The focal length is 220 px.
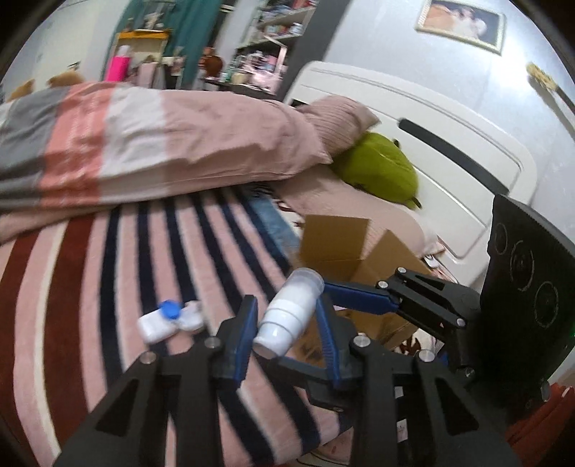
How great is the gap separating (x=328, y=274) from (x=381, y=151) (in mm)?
538

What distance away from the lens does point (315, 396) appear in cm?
7.3

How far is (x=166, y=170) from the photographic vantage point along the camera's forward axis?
40.6 centimetres

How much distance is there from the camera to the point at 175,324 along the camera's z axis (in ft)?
0.82

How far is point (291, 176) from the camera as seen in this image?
25.28 inches

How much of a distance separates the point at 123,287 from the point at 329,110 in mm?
676

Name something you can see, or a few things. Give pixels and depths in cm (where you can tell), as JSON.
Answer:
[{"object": "shelves", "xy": [272, 43]}, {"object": "white headboard", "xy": [449, 143], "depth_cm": 58.1}, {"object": "striped blanket", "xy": [89, 287]}]

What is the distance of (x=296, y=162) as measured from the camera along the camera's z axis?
0.56 meters

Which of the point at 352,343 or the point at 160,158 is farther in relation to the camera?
the point at 160,158

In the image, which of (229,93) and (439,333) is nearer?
(439,333)

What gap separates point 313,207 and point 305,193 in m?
0.06

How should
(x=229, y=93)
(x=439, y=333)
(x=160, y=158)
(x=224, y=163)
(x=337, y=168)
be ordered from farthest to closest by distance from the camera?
(x=337, y=168)
(x=229, y=93)
(x=224, y=163)
(x=160, y=158)
(x=439, y=333)

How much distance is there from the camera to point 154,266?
323 millimetres

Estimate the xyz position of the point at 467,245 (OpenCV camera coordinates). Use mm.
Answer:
(612, 6, 562)

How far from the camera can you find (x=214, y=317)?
299 mm

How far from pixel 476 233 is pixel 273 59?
1.98 meters

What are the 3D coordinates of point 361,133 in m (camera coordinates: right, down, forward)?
(0.253, -0.370, 0.647)

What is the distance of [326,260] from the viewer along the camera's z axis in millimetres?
318
